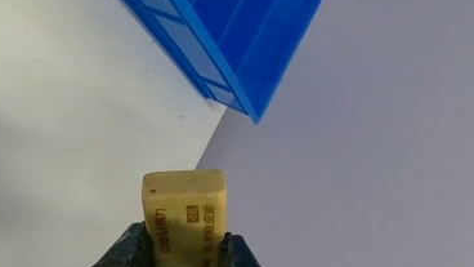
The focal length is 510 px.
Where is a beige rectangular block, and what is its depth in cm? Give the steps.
Position in the image: (182, 221)
Edge pixels: (146, 228), (226, 228)
Apparent size = 226 - 146 = 80 px
Physical size: about 2.1 cm
Depth = focal length * physical size / apparent size = 510 * 2.1 / 80 = 13.4 cm
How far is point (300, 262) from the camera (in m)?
0.76
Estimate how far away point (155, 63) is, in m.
0.55
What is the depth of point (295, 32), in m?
0.67
